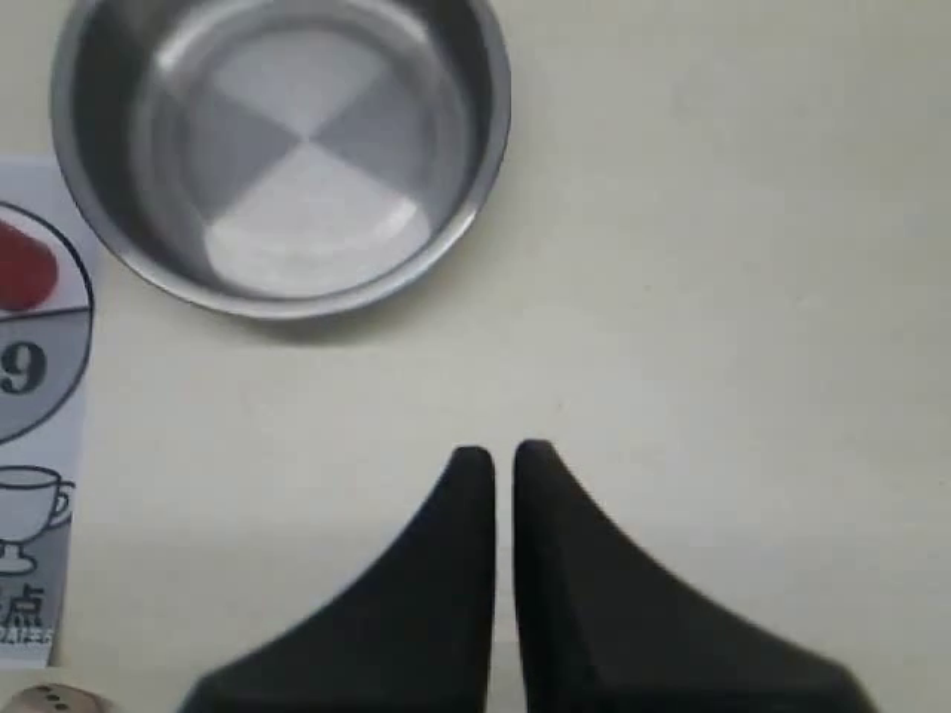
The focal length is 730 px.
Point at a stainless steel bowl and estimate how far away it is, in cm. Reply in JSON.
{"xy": [281, 135], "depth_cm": 33.7}
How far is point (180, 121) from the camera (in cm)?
33.5
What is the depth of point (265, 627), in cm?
30.3
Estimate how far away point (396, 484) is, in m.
0.31
